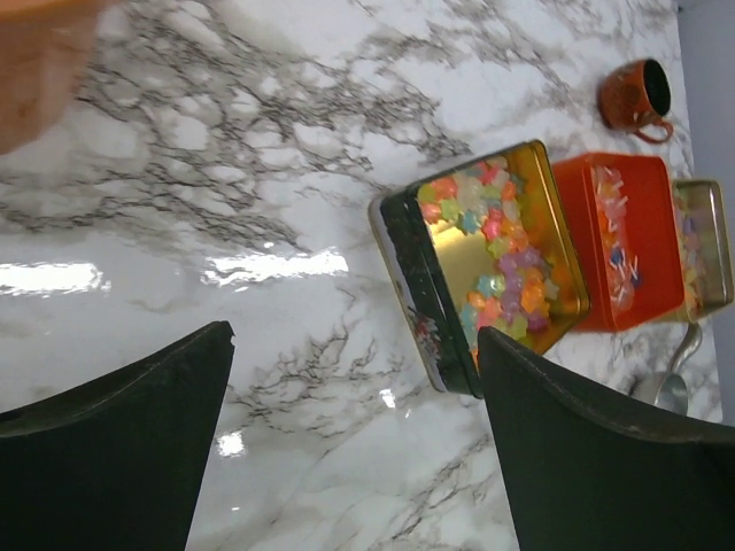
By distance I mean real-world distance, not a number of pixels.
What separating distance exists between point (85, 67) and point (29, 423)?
24.4 centimetres

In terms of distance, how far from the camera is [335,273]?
32.6 cm

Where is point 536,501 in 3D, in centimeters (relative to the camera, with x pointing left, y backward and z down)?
(-3.6, -9.6, 4.7)

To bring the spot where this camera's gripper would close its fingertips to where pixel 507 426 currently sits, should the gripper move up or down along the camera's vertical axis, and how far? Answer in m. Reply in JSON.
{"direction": "down", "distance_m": 0.019}

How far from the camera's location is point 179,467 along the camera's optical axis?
111mm

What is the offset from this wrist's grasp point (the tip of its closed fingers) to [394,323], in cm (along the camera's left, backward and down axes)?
(-2.5, -20.4, 1.4)

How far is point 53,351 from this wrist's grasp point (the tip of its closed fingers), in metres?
0.17

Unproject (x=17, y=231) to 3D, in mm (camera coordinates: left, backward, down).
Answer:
(176, -222, -25)

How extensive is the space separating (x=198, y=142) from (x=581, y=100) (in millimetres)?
475

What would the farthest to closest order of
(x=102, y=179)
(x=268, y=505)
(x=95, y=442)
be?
(x=268, y=505) → (x=102, y=179) → (x=95, y=442)

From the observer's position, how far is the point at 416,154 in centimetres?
38.1

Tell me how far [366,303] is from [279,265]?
75 millimetres

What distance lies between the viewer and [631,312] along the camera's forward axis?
0.53 metres

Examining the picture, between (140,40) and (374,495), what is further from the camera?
(374,495)

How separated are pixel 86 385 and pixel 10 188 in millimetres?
188

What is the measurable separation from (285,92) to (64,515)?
0.30 metres

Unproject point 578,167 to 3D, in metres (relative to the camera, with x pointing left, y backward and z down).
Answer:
(-0.203, -0.438, -0.112)

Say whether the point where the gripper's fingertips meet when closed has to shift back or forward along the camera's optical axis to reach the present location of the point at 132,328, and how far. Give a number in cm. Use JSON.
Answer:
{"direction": "forward", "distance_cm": 9.8}

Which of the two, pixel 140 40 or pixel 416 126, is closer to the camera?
pixel 140 40

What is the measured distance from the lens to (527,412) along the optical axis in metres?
0.10

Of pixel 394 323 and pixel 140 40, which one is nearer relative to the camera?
pixel 140 40

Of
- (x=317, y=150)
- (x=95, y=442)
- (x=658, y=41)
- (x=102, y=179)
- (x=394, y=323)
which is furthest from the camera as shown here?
(x=658, y=41)

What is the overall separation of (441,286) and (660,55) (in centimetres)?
66.5

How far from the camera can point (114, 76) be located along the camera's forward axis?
0.25 m

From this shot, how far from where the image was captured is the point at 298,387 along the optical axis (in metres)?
0.30

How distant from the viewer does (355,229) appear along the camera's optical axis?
339mm

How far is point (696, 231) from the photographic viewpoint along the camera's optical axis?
677 mm
